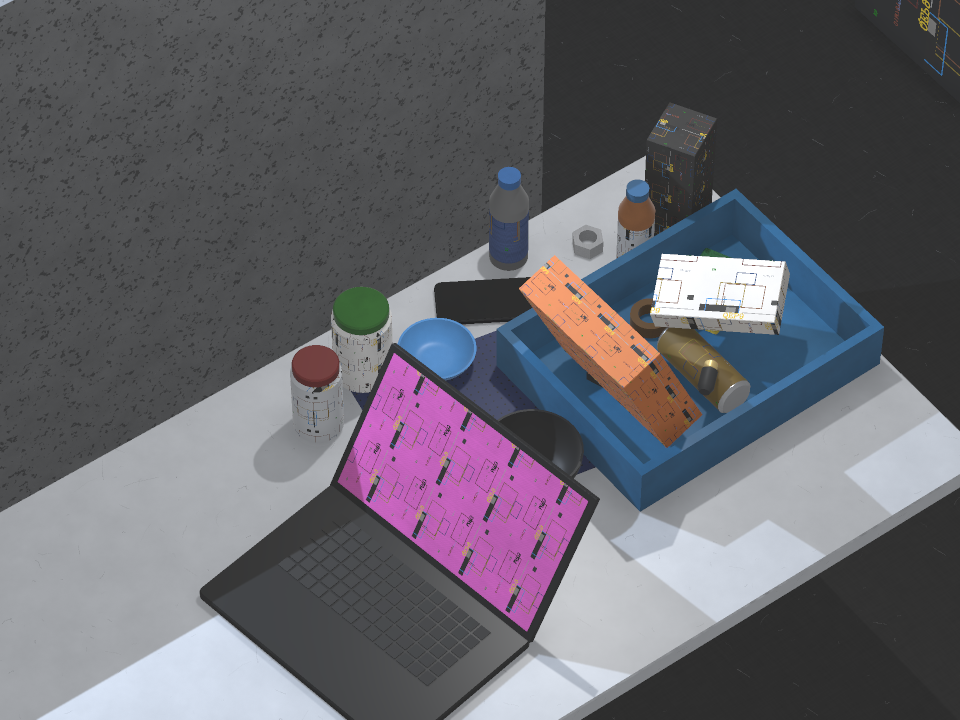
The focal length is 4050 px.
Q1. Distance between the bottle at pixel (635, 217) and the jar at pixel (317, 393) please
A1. My estimate is 0.50 metres.

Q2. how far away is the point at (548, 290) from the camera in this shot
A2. About 5.11 metres.

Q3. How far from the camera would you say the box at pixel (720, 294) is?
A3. Somewhere near 5.21 metres.

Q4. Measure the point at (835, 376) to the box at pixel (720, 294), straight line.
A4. About 0.18 metres apart.

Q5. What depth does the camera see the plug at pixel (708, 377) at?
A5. Its depth is about 5.17 metres.

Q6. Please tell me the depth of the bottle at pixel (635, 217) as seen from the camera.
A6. Depth: 5.30 metres.

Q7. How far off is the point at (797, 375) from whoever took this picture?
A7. 5.17 metres.

